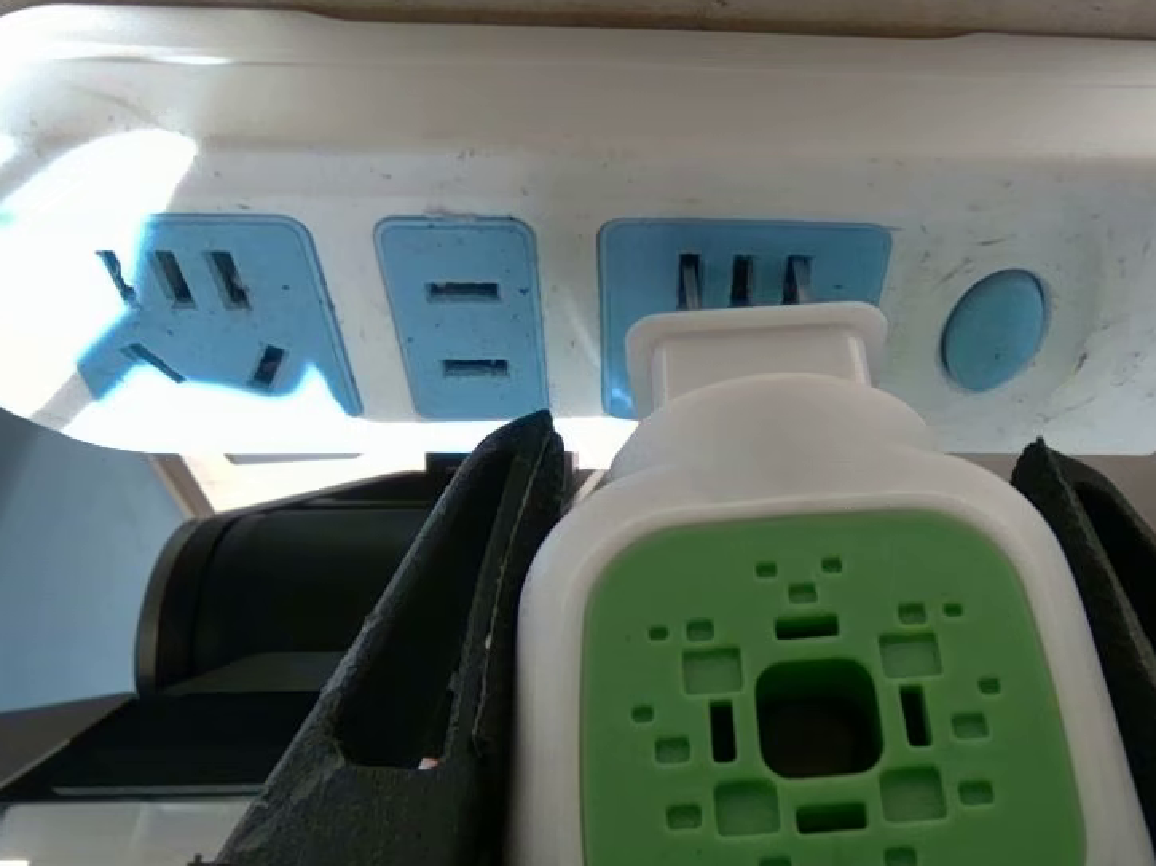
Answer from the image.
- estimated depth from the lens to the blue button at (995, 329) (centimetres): 17
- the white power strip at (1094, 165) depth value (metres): 0.15
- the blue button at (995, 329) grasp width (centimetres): 2
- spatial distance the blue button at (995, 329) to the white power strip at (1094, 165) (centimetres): 3
